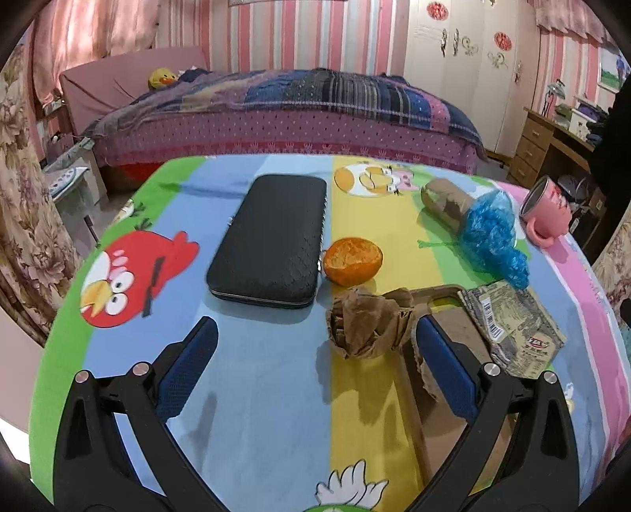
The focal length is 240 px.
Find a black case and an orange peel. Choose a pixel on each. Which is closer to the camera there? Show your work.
Black case: pixel (272, 240), depth ≈ 18.8 cm
Orange peel: pixel (353, 261), depth ≈ 16.6 cm
Depths: 16.6 < 18.8
Answer: orange peel
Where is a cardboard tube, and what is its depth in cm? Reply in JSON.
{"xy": [446, 201], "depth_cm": 21.4}
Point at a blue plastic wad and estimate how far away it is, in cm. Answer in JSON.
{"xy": [495, 236], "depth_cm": 17.6}
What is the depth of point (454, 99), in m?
1.723
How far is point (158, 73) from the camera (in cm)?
132.7
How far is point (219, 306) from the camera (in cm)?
16.0
